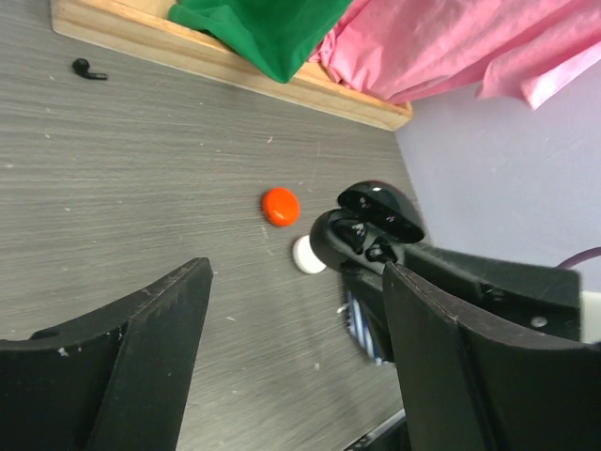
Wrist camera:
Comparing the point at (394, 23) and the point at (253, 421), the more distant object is the point at (394, 23).
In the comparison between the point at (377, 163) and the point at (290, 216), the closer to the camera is the point at (290, 216).
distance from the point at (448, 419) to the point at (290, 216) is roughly three hundred seventy-seven millimetres
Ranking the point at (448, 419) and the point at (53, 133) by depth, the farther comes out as the point at (53, 133).
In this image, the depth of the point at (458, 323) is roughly eighty-four millimetres.
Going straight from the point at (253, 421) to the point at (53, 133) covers three hundred twenty-eight millimetres.
